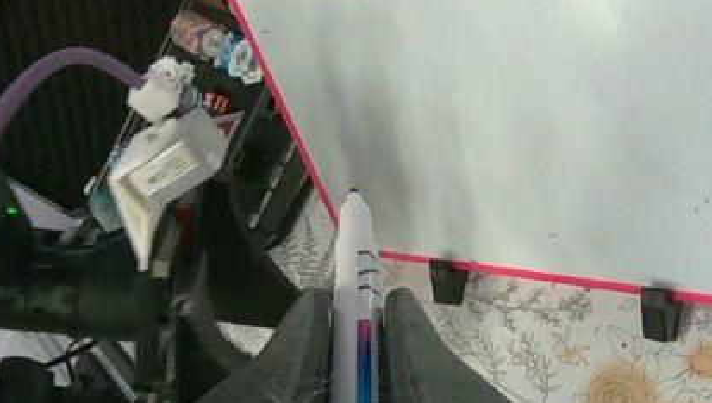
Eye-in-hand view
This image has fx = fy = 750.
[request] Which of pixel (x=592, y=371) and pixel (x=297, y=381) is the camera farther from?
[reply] pixel (x=592, y=371)
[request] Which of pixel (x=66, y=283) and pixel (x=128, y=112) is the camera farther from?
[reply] pixel (x=128, y=112)
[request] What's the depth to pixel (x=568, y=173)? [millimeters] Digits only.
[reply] 395
